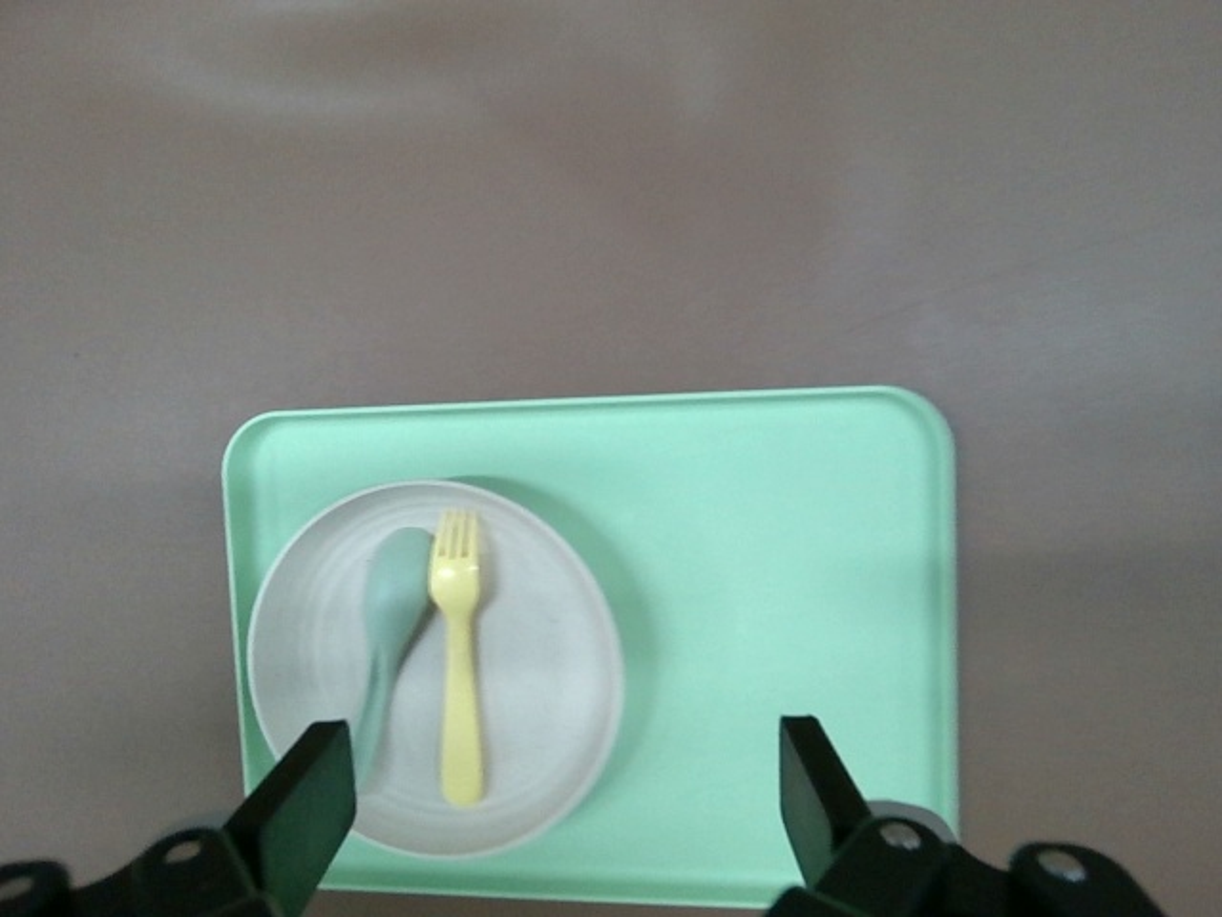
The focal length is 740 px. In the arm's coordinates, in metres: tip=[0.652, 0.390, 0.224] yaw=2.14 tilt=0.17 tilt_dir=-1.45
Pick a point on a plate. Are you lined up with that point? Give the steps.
Plate: pixel (545, 669)
Spot straight below the gripper: (655, 556)
Gap right in the image: about -0.058 m
Gap up in the image: about -0.059 m
Image right, in the arm's axes = (cos(yaw), sin(yaw)) = (cos(2.14), sin(2.14)) = (-0.539, 0.842)
Image up, in the arm's axes = (-sin(yaw), cos(yaw)) = (-0.842, -0.539)
Move = gap right * image right + gap up * image up = -0.058 * (-0.539, 0.842) + (-0.059) * (-0.842, -0.539) = (0.081, -0.017) m
Target = tip + move = (0.652, 0.390) + (0.081, -0.017) = (0.733, 0.373) m
Length of the move = sqrt(0.081^2 + (-0.017)^2) = 0.083 m
Lined up (within 0.02 m)? 0.083 >= 0.02, so no
